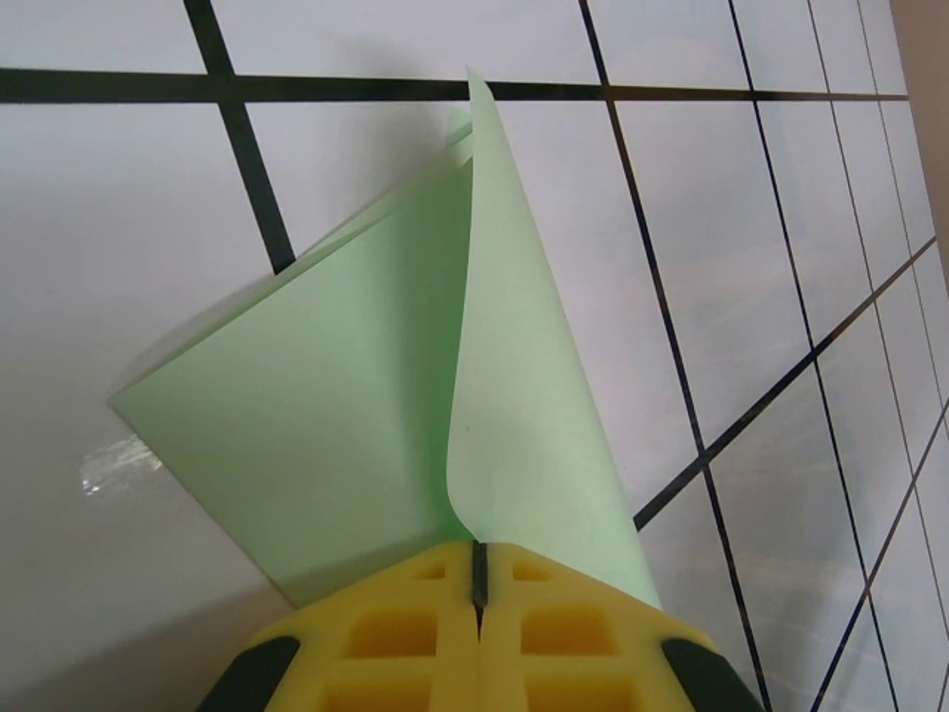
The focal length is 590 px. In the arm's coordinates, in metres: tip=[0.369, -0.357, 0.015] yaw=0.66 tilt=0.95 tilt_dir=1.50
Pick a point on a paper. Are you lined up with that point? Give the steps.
Paper: at (401, 374)
Going straight down, the gripper lands at: (450, 567)
Offset right in the image ≈ -0.012 m
Offset up in the image ≈ 0.032 m
Image right, in the arm's axes = (cos(yaw), sin(yaw)) = (cos(0.66), sin(0.66)) = (0.790, 0.613)
Image up, in the arm's axes = (-sin(yaw), cos(yaw)) = (-0.613, 0.790)
Move = offset right × image right + offset up × image up = -0.012 × (0.790, 0.613) + 0.032 × (-0.613, 0.790) = (-0.029, 0.018) m
Goal = tip + move = (0.369, -0.357) + (-0.029, 0.018) = (0.340, -0.339) m
Length of the move = √((-0.029)² + 0.018²) = 0.034 m
Lined up (within 0.02 m)? 0.034 ≥ 0.02, so no
